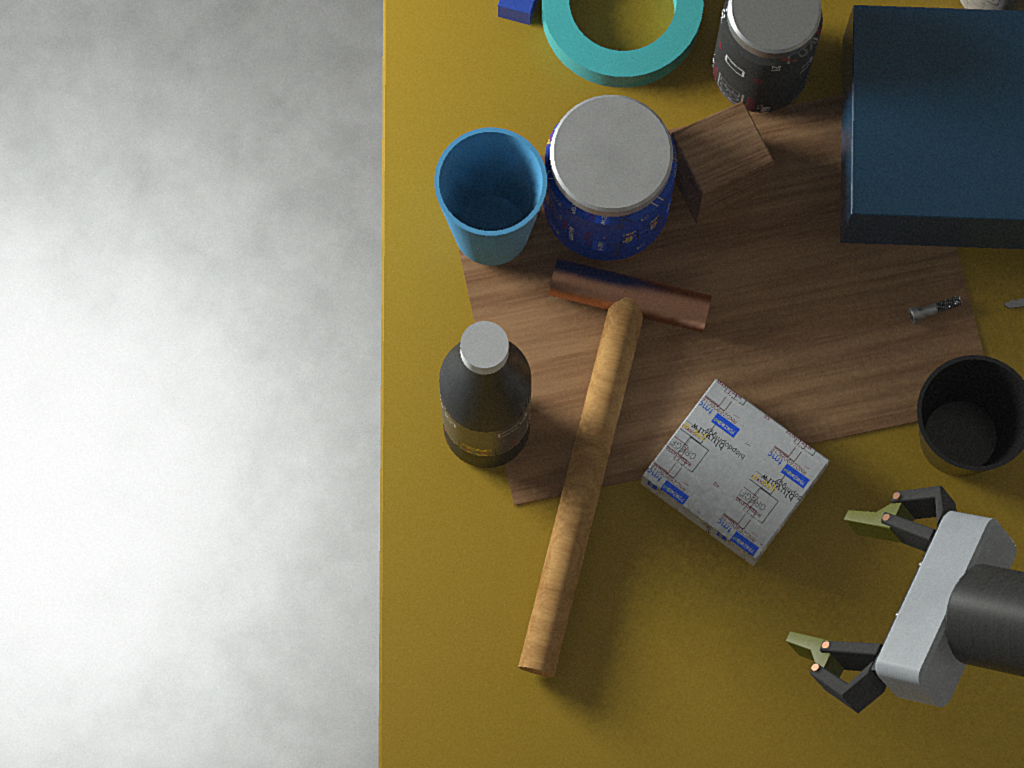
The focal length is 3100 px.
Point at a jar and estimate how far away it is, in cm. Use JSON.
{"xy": [609, 177], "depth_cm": 206.0}
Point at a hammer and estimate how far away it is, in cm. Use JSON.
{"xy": [595, 433], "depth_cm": 211.2}
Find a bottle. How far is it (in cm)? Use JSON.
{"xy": [485, 397], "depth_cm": 197.1}
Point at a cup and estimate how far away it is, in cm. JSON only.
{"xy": [971, 415], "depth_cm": 213.8}
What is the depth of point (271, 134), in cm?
310.8
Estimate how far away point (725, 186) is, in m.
2.111
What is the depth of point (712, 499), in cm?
209.8
